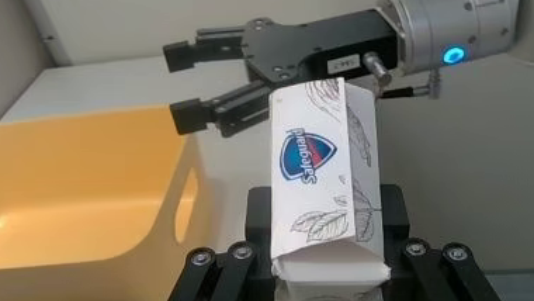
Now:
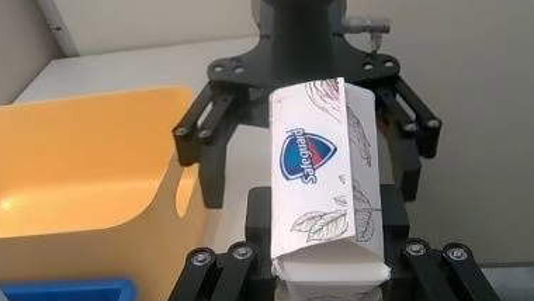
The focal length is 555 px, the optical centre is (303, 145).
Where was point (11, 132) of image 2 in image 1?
[4, 153]
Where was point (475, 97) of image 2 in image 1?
[475, 106]
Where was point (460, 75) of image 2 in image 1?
[460, 84]
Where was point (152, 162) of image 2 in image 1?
[152, 179]
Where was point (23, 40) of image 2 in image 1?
[15, 50]
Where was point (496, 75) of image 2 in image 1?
[497, 84]
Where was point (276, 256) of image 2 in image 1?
moved
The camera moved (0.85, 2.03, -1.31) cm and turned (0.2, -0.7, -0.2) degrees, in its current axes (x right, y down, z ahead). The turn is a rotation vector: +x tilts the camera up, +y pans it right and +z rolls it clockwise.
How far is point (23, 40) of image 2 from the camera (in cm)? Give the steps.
Match in image 1: (15, 50)
Lens distortion: small
Without the rotation = (15, 50) rotated by (-0.2, 0.7, 0.2) degrees = (24, 52)
Shift in y = 52 - 40 = 12 px
Pixels from centre = 52 - 145 = -93 px
Depth = (focal length * move down - pixels from centre * move ahead) / shift = (555 * 2.03 - (-93) * (-1.31)) / 12 = (1126.65 - 121.83) / 12 = 1004.82 / 12 = 83.7 cm
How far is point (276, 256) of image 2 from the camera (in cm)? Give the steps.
Match in image 1: it moved, so can't triangulate
Depth ~ 15.0 cm
